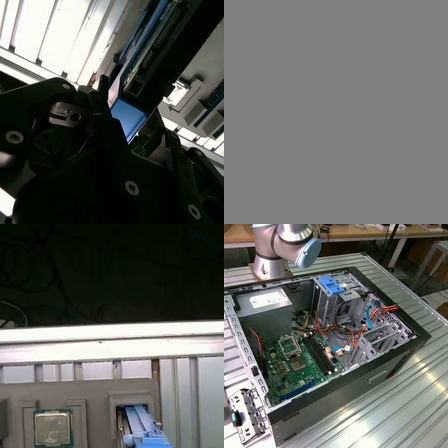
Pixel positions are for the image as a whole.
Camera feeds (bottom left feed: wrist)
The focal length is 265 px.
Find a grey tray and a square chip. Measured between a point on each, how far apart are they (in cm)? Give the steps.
Grey tray: at (92, 390), depth ≈ 26.3 cm
Square chip: at (54, 428), depth ≈ 24.9 cm
Gap across the image ≈ 4.7 cm
Depth gap = 26.3 - 24.9 = 1.4 cm
Total distance = √(gap across the image² + depth gap²) = √(4.7² + 1.4²) = 4.9 cm
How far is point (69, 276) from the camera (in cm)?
109.5
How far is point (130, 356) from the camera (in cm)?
27.3
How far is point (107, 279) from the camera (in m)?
1.102
